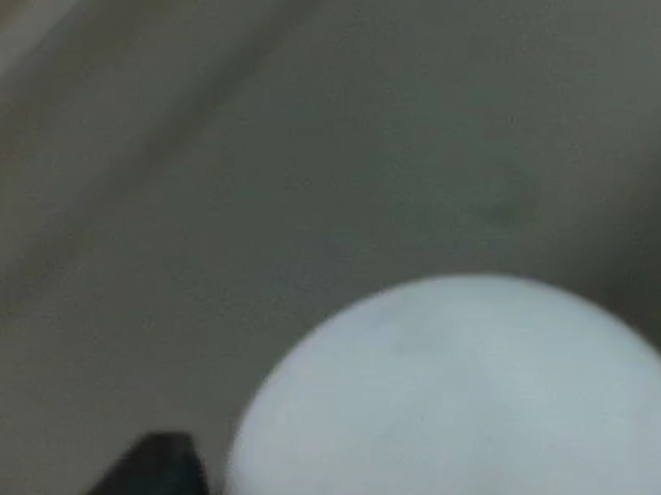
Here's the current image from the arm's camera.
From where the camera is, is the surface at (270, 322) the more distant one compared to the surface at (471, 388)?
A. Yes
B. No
A. Yes
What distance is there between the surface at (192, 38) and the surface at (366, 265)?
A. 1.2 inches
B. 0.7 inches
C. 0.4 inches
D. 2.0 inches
D. 2.0 inches
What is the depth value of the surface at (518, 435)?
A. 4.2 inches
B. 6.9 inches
A. 4.2 inches
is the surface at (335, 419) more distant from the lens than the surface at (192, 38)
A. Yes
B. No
B. No
